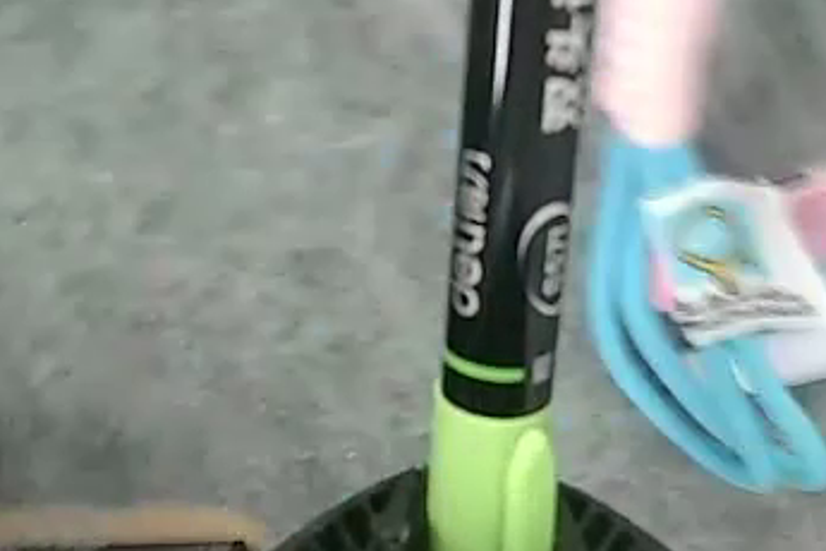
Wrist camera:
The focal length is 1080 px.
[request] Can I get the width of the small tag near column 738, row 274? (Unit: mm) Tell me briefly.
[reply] roughly 29 mm
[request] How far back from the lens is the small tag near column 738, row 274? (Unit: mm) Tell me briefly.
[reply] The camera is 207 mm from the small tag near column 738, row 274.
